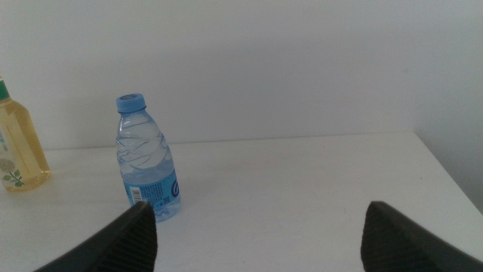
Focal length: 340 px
Question: On which side, left or right, of the fingers is the bottle at (145, 158)?
Answer: left

Question: how far ahead of the gripper tips is the bottle at (145, 158) along its axis
Report lengths in millimeters. Just the number.
Answer: 272

